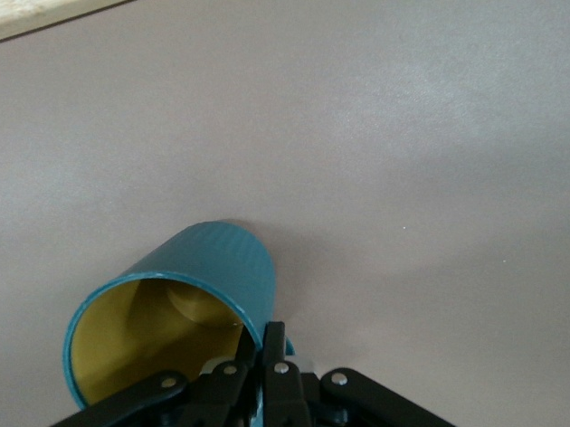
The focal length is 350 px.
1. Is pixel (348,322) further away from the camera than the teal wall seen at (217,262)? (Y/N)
Y
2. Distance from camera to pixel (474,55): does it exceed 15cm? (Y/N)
Y
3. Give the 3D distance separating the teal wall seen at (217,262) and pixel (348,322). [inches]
4.6in
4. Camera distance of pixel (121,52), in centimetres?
22.4cm
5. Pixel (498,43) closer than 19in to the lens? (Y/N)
Y
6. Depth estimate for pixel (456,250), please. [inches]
8.8in
